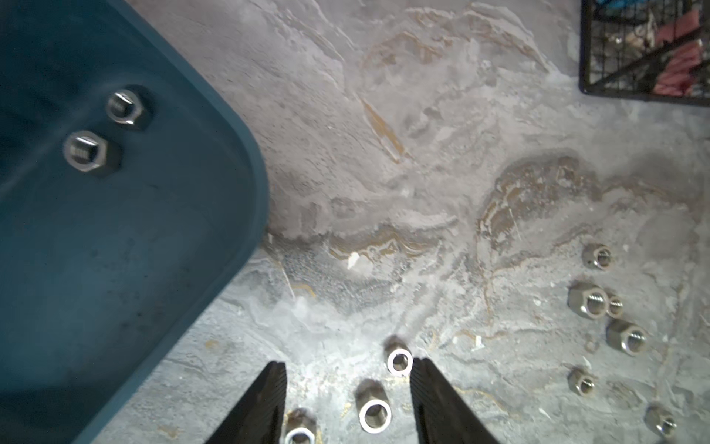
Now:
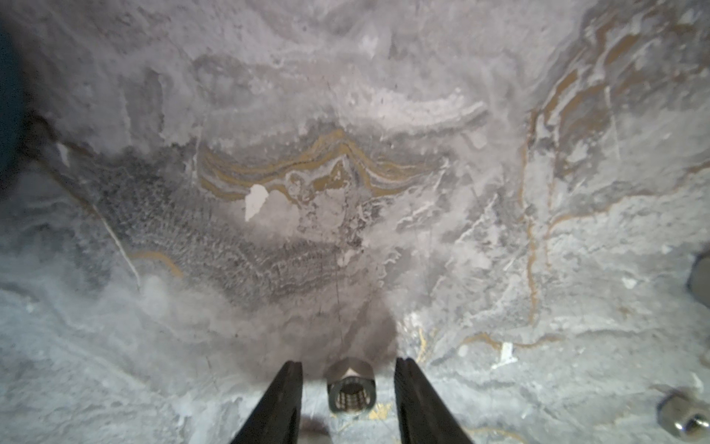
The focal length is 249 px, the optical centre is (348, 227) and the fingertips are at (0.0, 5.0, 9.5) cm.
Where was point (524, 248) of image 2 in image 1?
[481, 283]
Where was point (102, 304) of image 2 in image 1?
[274, 311]
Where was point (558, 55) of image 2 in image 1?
[486, 196]
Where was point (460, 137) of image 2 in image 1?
[446, 230]
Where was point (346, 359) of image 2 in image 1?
[394, 344]
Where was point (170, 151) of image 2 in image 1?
[317, 237]
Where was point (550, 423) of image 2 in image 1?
[507, 387]
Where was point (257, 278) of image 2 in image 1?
[351, 298]
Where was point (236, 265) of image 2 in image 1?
[342, 291]
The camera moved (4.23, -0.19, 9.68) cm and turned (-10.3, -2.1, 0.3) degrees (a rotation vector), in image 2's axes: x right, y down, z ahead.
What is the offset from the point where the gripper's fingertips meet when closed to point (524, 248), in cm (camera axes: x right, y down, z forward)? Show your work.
Match in image 1: (481, 283)
Lens distortion: small
With the camera's turn undone = (481, 283) rotated by (10.3, 2.1, -0.3) degrees = (490, 237)
Shift in x = 490 - 524 = -34 px
Pixels from centre = 490 - 348 = 142 px
Depth = (focal length * move right - pixels from centre * move ahead) / shift = (249 * 4.23 - 142 * 9.68) / (-34) = (1053.27 - 1374.56) / (-34) = -321.29 / (-34) = 9.4 cm
Right of the camera = (x - centre x) * depth / focal length = (524 - 348) * 9.4 / 249 = 6.6 cm
Down from the camera = (y - centre y) * depth / focal length = (248 - 227) * 9.4 / 249 = 0.8 cm
From the fingertips = (right, down, depth) - fingertips = (6.6, 0.8, 9.4) - (0.0, 5.0, 9.5) = (6.6, -4.2, -0.1) cm
Between the fingers? no
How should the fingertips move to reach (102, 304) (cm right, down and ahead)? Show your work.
Match in image 1: (274, 311)
Lens distortion: small
With the camera's turn undone = (274, 311) rotated by (10.3, 2.1, -0.3) degrees = (287, 263)
Shift in x = 287 - 102 = 185 px
Pixels from centre = 287 - 348 = -61 px
Depth = (focal length * move right - pixels from centre * move ahead) / shift = (249 * 4.23 - (-61) * 9.68) / 185 = (1053.27 - (-590.48)) / 185 = 1643.75 / 185 = 8.9 cm
Right of the camera = (x - centre x) * depth / focal length = (102 - 348) * 8.9 / 249 = -8.8 cm
Down from the camera = (y - centre y) * depth / focal length = (304 - 227) * 8.9 / 249 = 2.8 cm
From the fingertips = (right, down, depth) - fingertips = (-8.8, 2.8, 8.9) - (0.0, 5.0, 9.5) = (-8.8, -2.2, -0.6) cm
Between the fingers? no
